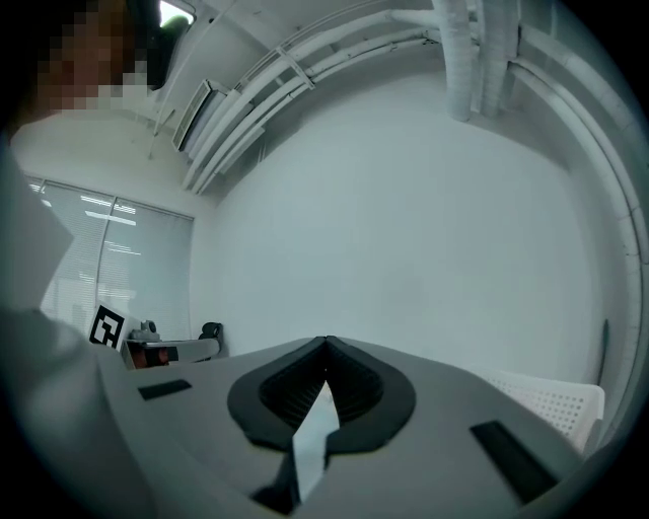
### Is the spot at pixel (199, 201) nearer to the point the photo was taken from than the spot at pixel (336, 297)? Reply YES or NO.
NO

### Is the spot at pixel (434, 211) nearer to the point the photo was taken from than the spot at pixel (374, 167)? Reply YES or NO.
YES

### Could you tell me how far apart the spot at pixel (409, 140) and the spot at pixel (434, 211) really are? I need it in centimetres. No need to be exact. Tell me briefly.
Straight line: 42 centimeters.

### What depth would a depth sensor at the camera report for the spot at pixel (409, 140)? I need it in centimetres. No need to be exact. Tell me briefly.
Approximately 62 centimeters.

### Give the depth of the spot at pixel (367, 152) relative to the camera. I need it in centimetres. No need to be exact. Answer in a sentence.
Its depth is about 74 centimeters.

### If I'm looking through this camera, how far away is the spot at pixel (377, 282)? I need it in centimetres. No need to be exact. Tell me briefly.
Approximately 65 centimeters.

